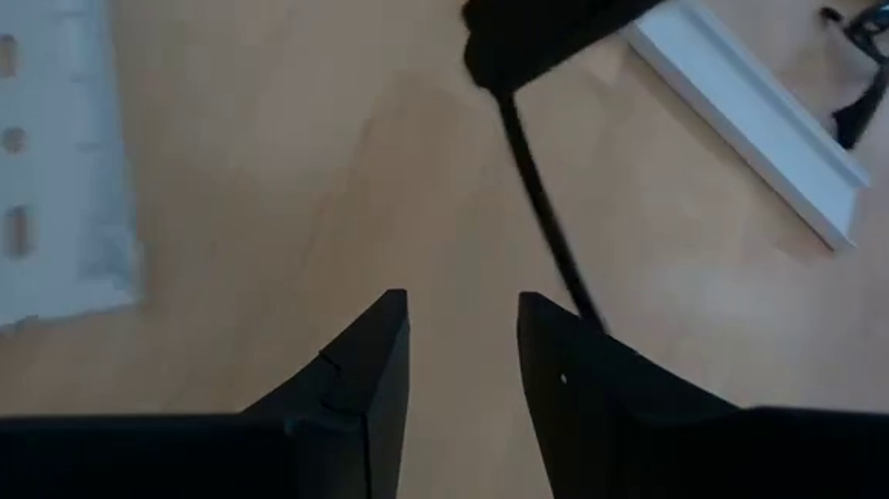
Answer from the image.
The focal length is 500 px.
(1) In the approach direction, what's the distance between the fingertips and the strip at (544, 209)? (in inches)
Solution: around 3.5 inches
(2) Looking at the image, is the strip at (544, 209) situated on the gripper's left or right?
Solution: right
